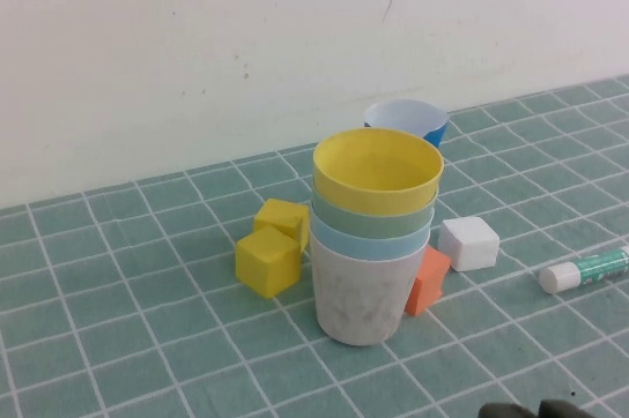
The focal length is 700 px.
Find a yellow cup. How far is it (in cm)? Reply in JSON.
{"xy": [372, 170], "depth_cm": 45.8}
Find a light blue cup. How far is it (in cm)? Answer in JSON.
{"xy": [419, 118], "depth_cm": 49.2}
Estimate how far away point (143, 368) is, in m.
0.471
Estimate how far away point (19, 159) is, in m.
0.611
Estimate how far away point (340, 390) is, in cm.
45.6
